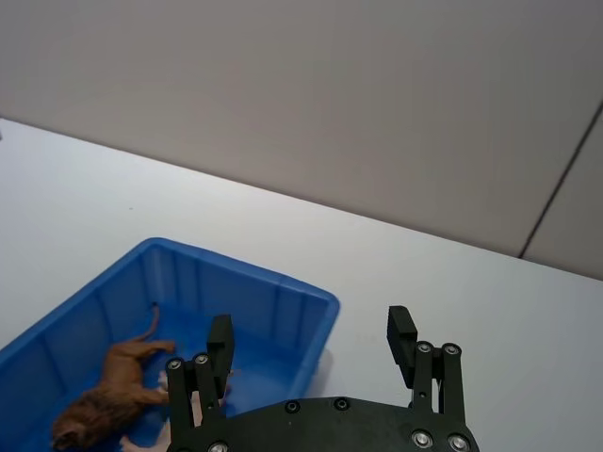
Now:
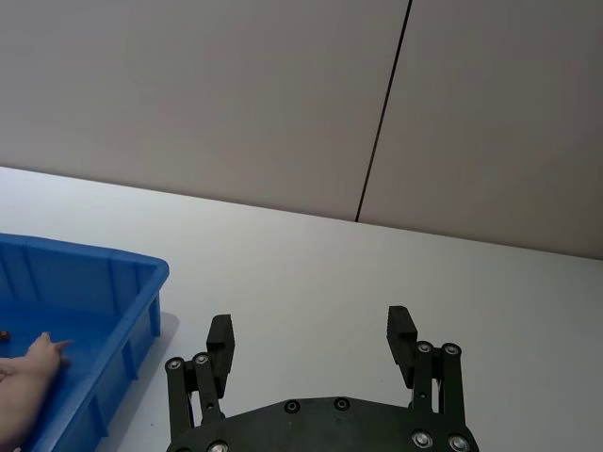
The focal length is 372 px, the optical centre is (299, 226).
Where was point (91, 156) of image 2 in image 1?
[242, 159]
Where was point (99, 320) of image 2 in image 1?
[254, 343]
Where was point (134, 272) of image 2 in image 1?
[300, 302]
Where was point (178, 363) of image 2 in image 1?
on the gripper
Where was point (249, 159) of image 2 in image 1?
[405, 176]
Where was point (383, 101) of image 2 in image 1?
[592, 122]
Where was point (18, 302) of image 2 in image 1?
[181, 309]
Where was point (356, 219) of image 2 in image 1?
[520, 256]
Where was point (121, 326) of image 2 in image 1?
[300, 375]
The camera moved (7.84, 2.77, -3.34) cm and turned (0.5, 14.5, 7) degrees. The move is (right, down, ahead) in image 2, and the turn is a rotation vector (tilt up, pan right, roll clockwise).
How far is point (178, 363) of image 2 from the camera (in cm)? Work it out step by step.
In image 1: it moves with the camera, so can't triangulate
Depth ≈ 14.5 cm
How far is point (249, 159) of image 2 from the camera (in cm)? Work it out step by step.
In image 1: (405, 176)
Lens distortion: small
Corrected for the turn = (405, 176) rotated by (-0.5, -14.5, -7) degrees = (302, 175)
Shift in x = 302 - 249 = 53 px
Pixels from centre = 302 - 299 = 3 px
Depth = (focal length × move right - pixels from centre × move ahead) / shift = (372 × 7.84 - 3 × (-3.34)) / 53 = (2916.48 - (-10.02)) / 53 = 2926.5 / 53 = 55.2 cm
